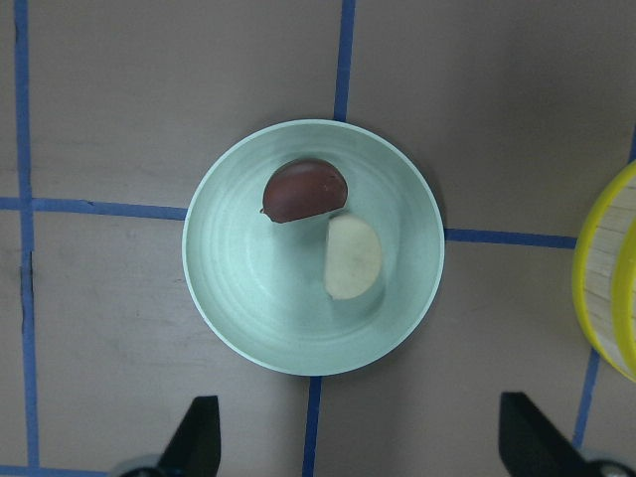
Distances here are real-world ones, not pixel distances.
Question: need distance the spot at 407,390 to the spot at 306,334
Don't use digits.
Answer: four inches

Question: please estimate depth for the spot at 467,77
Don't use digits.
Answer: fourteen inches

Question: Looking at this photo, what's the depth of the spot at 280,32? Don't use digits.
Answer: fourteen inches

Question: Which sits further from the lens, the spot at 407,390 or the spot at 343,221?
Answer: the spot at 407,390

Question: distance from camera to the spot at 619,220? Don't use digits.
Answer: fourteen inches

